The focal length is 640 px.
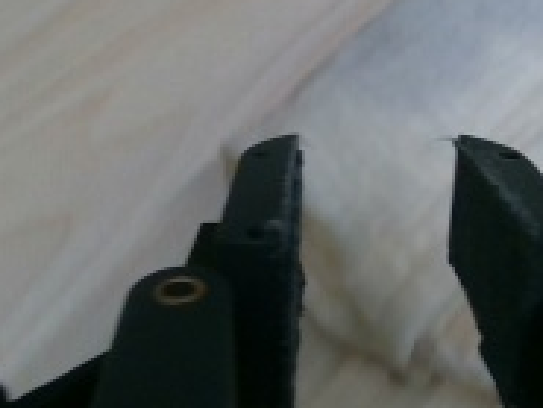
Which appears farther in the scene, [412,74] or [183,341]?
[412,74]

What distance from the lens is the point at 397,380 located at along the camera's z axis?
0.488ft

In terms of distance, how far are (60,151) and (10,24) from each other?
1.85 inches

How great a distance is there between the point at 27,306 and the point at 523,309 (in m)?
0.124

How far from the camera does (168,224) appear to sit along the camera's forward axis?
16.6 centimetres

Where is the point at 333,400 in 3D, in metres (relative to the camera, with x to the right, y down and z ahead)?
(0.014, 0.045, 0.149)

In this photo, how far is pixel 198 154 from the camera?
173 millimetres

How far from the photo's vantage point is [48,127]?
0.586 feet

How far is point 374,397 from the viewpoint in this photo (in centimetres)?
14.9

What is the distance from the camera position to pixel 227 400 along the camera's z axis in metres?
0.059

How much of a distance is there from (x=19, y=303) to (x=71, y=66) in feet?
0.223

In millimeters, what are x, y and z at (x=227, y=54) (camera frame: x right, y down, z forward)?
(-13, -44, 184)

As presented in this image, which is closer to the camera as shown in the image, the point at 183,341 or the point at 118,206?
the point at 183,341

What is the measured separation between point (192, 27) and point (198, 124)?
33mm

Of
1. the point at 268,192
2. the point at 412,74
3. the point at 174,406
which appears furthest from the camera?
the point at 412,74

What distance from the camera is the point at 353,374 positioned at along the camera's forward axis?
15.1 cm

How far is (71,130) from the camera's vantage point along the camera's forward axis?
0.178 meters

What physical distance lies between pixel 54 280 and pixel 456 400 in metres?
0.101

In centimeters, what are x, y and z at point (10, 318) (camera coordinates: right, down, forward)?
(-6.2, 2.7, 16.1)

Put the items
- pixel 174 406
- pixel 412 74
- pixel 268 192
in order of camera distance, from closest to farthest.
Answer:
pixel 174 406
pixel 268 192
pixel 412 74

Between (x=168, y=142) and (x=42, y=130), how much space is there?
0.035 meters

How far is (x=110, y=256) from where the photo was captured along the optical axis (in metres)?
0.165
